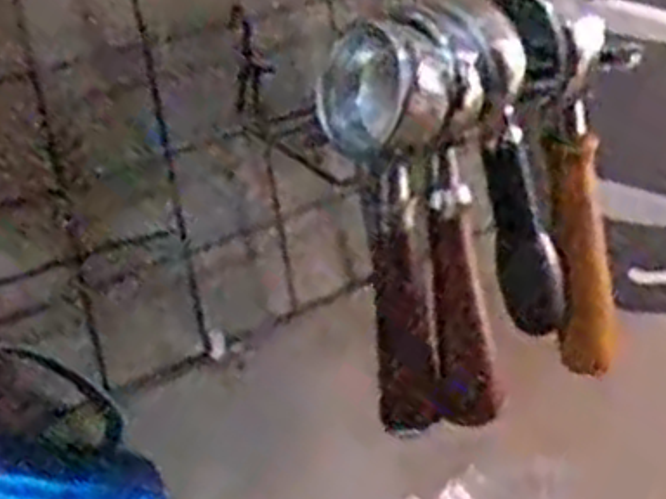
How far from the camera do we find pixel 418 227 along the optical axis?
63.5 centimetres

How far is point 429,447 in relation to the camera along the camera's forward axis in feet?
2.780

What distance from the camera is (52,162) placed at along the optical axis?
60.0 centimetres

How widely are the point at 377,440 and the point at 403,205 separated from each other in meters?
0.247

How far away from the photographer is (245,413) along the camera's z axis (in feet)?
2.428

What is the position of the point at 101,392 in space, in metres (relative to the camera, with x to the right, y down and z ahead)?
(-0.120, 0.074, 0.668)

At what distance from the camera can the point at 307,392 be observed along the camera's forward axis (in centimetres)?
76.6

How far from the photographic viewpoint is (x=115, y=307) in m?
0.655

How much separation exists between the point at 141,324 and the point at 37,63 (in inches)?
6.09

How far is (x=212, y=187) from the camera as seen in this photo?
66.2 centimetres

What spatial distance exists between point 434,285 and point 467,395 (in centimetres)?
7.5

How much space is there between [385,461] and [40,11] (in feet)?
1.292

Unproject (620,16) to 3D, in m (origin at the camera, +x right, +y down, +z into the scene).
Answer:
(0.195, -0.158, 0.814)

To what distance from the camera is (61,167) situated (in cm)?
60.3

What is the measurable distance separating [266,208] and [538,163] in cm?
15.2

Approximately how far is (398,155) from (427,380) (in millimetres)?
141

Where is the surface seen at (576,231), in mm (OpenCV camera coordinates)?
(140, -10, 700)

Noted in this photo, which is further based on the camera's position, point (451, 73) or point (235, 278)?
point (235, 278)

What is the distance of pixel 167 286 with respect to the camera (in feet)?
2.178
